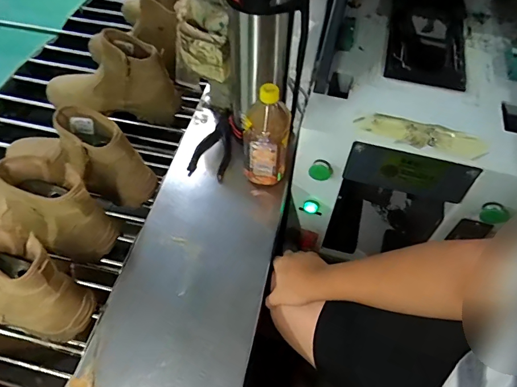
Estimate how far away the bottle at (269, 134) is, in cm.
68.6
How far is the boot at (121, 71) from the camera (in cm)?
84.3
